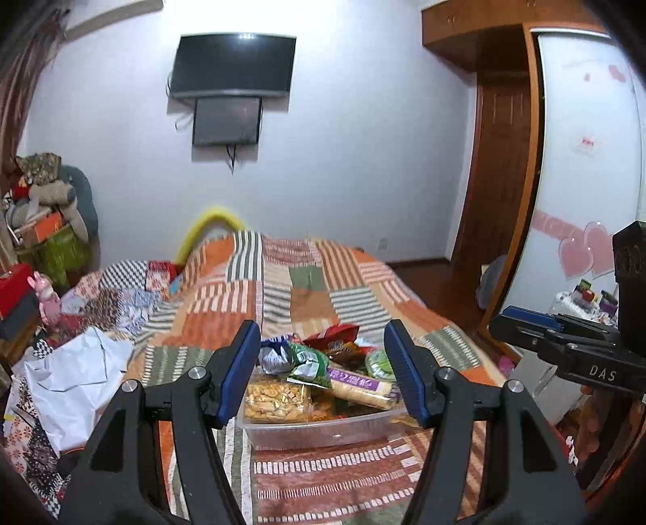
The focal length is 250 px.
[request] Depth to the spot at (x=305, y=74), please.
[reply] 1.24 metres.
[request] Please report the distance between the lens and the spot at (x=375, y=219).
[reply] 1.89 metres.
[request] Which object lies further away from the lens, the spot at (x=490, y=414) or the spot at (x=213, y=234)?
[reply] The spot at (x=213, y=234).
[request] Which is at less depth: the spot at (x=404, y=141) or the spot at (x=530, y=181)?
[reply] The spot at (x=530, y=181).
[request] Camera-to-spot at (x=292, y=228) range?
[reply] 1.68 metres.
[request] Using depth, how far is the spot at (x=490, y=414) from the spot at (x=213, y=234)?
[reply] 1.60 metres.
